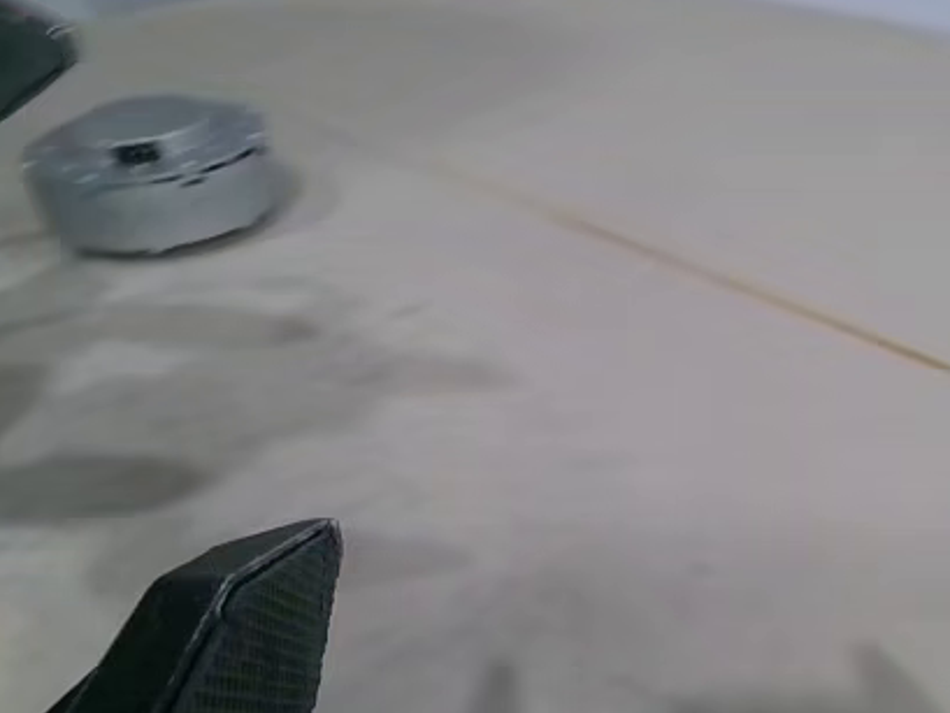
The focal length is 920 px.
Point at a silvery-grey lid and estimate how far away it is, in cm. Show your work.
Pixel: (128, 142)
Edge pixels: (27, 154), (262, 125)
Apparent size = √((262 - 27)² + (154 - 125)²) = 237 px
Actual size ≈ 8.8 cm
Depth = focal length · actual size / apparent size = 920 · 8.8 / 237 = 34.2 cm
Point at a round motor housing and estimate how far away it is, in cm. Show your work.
Pixel: (166, 173)
Edge pixels: (35, 197), (267, 151)
Apparent size = √((267 - 35)² + (197 - 151)²) = 237 px
Actual size ≈ 8.9 cm
Depth = focal length · actual size / apparent size = 920 · 8.9 / 237 = 34.5 cm
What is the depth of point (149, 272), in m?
0.350
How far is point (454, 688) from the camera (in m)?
0.195
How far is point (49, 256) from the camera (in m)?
0.365
